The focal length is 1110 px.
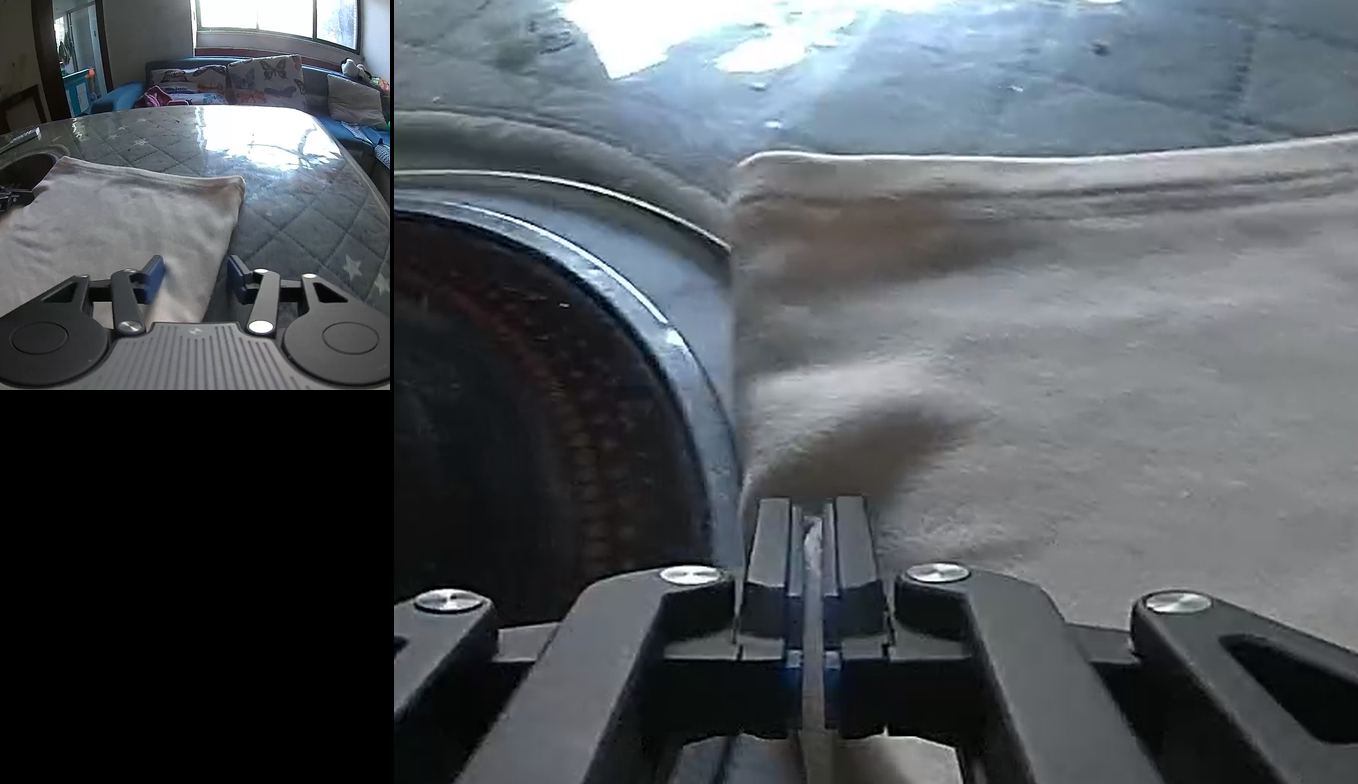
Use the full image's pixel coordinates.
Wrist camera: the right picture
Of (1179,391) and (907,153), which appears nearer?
(1179,391)

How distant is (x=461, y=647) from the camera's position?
0.090 meters

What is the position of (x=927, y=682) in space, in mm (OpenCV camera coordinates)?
(5, 28, 105)

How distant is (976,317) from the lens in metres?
0.204

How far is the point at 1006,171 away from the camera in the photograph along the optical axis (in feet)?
0.754

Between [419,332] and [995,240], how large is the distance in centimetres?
12.2

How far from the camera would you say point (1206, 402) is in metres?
0.187

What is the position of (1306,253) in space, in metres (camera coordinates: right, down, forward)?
(0.088, -0.026, 0.212)

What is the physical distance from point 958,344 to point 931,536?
0.141 ft

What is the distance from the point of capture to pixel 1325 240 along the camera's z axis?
21.5 centimetres

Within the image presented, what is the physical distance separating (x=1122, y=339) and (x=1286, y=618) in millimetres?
64

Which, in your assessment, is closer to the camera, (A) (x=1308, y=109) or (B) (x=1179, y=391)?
(B) (x=1179, y=391)

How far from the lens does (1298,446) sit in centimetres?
17.9

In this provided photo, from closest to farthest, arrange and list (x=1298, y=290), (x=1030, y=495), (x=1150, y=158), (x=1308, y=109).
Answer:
(x=1030, y=495)
(x=1298, y=290)
(x=1150, y=158)
(x=1308, y=109)

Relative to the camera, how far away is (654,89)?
10.95 inches

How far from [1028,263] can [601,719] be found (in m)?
0.150

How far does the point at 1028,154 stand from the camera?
0.247 meters

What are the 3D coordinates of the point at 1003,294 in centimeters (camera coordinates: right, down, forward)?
(2.4, -1.8, 20.9)

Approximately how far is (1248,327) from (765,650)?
13.0 centimetres

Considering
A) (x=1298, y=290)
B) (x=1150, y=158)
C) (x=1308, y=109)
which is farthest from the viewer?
(x=1308, y=109)

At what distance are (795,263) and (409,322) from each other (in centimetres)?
8.6

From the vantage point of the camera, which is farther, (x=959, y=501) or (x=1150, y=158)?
(x=1150, y=158)

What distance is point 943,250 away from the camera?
0.711 feet
